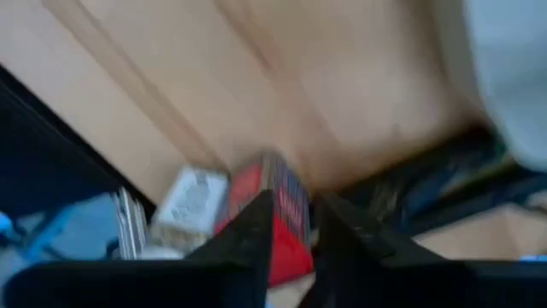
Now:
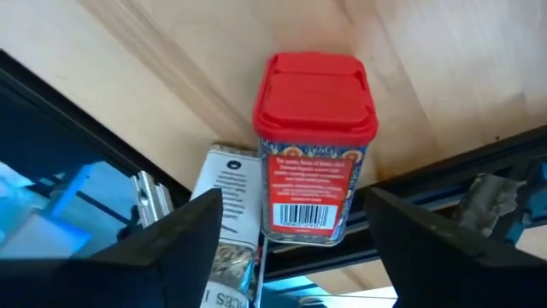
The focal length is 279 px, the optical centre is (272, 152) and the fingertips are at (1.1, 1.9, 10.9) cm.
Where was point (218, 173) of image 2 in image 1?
[185, 189]
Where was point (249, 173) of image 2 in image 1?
[210, 187]
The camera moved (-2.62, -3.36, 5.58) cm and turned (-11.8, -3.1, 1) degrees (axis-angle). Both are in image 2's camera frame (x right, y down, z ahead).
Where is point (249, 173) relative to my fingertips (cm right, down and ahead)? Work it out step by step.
Match in image 1: (210, 187)
Lens distortion: small
With the camera's turn undone = (210, 187) rotated by (11.8, 3.1, -1) degrees = (226, 130)
Disparity in y = 130 - 173 = -43 px
Pixels from centre = 130 - 152 = -22 px
Depth = (focal length · move down - pixels from centre · move ahead) / disparity = (279 · (-3.36) - (-22) · 5.58) / (-43) = (-937.44 - (-122.76)) / (-43) = -814.68 / (-43) = 18.9 cm
Right of the camera = (x - centre x) · depth / focal length = (249 - 272) · 18.9 / 279 = -1.6 cm
Down from the camera = (y - centre y) · depth / focal length = (173 - 152) · 18.9 / 279 = 1.4 cm
Offset = (right, down, depth) - fingertips = (-1.6, 1.4, 18.9) - (1.1, 1.9, 10.9) = (-2.7, -0.5, 8.0) cm
Is that point where the fingertips would close? no
